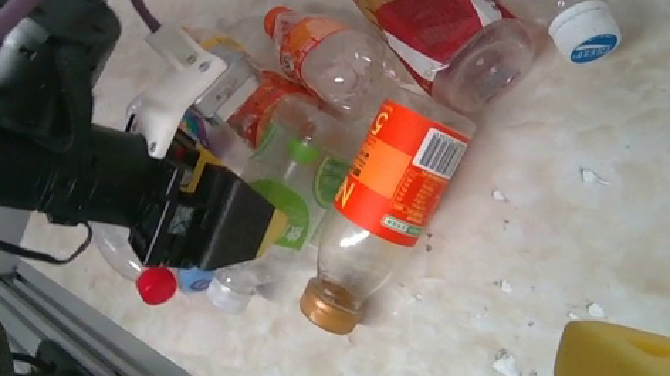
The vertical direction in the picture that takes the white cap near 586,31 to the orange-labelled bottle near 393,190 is down.
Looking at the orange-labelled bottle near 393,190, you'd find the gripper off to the left in this shot.
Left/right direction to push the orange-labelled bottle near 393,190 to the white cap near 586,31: right.
